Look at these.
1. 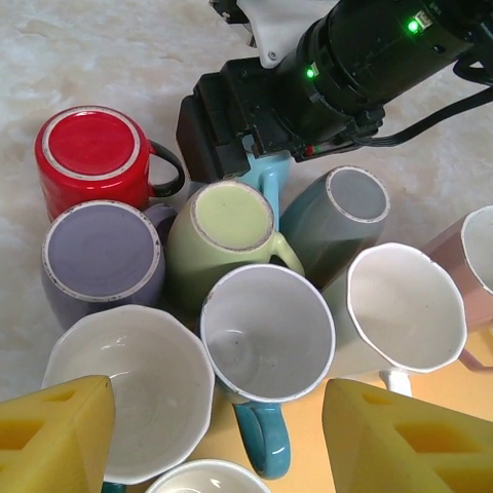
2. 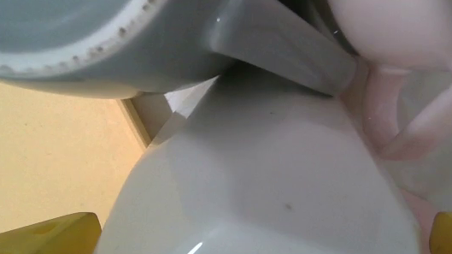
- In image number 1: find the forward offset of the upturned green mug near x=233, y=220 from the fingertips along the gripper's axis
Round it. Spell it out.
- Seven inches.
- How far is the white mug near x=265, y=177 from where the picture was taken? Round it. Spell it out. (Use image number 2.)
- Two inches.
